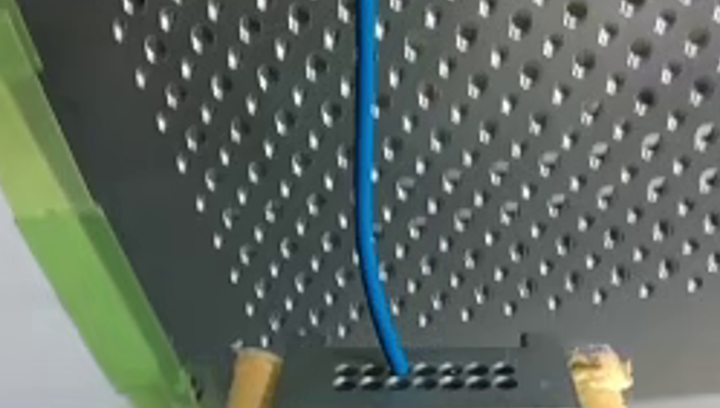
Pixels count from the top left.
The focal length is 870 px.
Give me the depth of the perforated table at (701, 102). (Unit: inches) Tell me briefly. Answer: The depth of the perforated table at (701, 102) is 12.8 in.
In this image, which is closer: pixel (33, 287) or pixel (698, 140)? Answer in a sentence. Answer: Pixel (33, 287) and pixel (698, 140) differ in depth, and the closer of them is pixel (698, 140).
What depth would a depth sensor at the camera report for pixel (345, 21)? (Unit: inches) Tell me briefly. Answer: The photo places pixel (345, 21) at a depth of 13.1 in.
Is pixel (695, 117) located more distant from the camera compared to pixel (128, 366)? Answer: No
